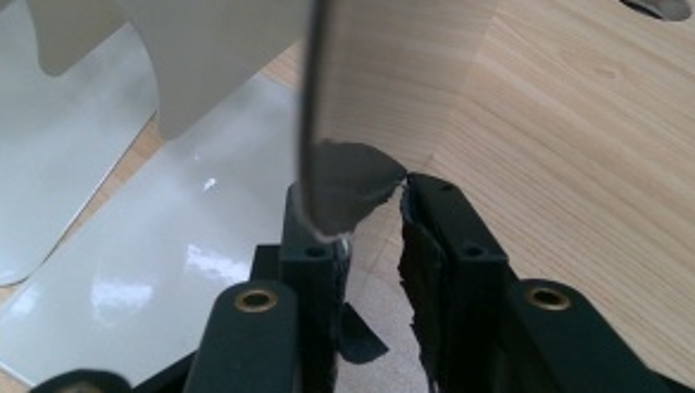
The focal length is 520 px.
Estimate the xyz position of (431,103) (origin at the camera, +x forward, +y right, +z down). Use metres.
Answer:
(0.210, 0.034, -0.038)

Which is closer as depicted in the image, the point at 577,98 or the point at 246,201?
the point at 246,201

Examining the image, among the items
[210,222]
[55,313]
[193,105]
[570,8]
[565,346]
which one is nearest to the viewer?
[565,346]

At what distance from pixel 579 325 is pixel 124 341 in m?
0.117

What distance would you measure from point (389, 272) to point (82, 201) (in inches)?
3.97

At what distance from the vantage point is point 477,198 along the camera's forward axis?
0.625 ft

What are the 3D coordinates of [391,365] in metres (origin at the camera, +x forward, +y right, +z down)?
(0.147, 0.012, 0.047)

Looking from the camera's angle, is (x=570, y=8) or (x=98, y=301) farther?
(x=570, y=8)

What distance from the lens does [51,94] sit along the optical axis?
0.186 metres

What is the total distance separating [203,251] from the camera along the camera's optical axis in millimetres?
159

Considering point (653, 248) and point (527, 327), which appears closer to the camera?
point (527, 327)

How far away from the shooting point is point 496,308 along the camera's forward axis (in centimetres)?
7.7

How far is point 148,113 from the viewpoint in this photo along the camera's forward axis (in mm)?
189

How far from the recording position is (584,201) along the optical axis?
0.651 ft

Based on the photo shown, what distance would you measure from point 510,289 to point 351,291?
0.088 meters

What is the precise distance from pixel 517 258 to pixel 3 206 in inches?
6.57

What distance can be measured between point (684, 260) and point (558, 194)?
48 mm

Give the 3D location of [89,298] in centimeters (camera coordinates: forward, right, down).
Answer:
(14.4, -7.3, 2.9)

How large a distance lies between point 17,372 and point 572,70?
249 mm

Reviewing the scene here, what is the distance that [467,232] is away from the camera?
0.083m

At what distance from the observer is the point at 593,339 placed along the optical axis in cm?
6.4

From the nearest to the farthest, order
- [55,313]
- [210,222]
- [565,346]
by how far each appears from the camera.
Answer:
[565,346] → [55,313] → [210,222]

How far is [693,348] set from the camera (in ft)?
0.550
